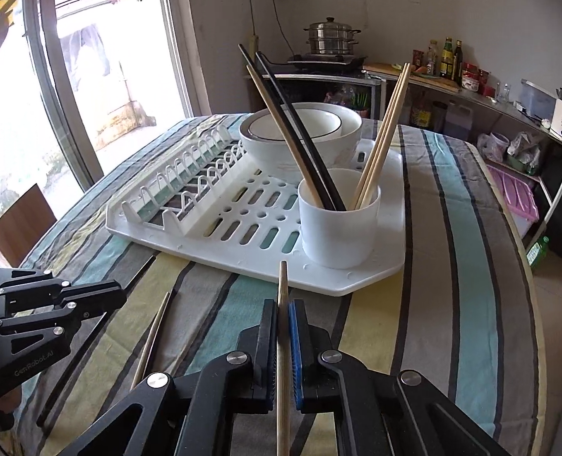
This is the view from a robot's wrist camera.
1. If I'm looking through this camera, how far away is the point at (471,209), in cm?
26.9
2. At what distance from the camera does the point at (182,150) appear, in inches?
17.9
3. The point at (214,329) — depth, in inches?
7.5
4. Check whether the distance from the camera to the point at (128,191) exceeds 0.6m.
no
